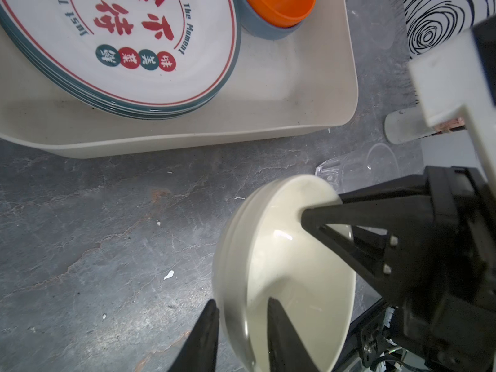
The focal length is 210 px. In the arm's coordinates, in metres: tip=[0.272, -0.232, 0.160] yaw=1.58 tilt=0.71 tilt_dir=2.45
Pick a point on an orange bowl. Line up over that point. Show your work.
Orange bowl: pixel (284, 13)
Spot straight below the gripper: (242, 310)
Offset right in the picture ≈ 0.118 m
Offset up in the picture ≈ 0.262 m
Picture right, in the arm's axes = (cos(yaw), sin(yaw)) = (cos(1.58), sin(1.58)) = (-0.009, 1.000)
Picture up, in the arm's axes = (-sin(yaw), cos(yaw)) = (-1.000, -0.009)
Move = offset right × picture right + offset up × picture up = 0.118 × (-0.009, 1.000) + 0.262 × (-1.000, -0.009) = (-0.263, 0.116) m
Goal = tip + move = (0.272, -0.232) + (-0.263, 0.116) = (0.009, -0.116) m
Distance to move = √((-0.263)² + 0.116²) = 0.287 m
Lined up before moving (within 0.02 m)? 0.287 ≥ 0.02, so no
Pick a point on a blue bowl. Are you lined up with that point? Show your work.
Blue bowl: pixel (255, 25)
Spot straight below the gripper: (242, 310)
Offset right in the picture ≈ 0.083 m
Offset up in the picture ≈ 0.241 m
Picture right, in the arm's axes = (cos(yaw), sin(yaw)) = (cos(1.58), sin(1.58)) = (-0.009, 1.000)
Picture up, in the arm's axes = (-sin(yaw), cos(yaw)) = (-1.000, -0.009)
Move = offset right × picture right + offset up × picture up = 0.083 × (-0.009, 1.000) + 0.241 × (-1.000, -0.009) = (-0.242, 0.081) m
Goal = tip + move = (0.272, -0.232) + (-0.242, 0.081) = (0.030, -0.151) m
Distance to move = √((-0.242)² + 0.081²) = 0.255 m
Lined up (within 0.02 m)? 0.255 ≥ 0.02, so no
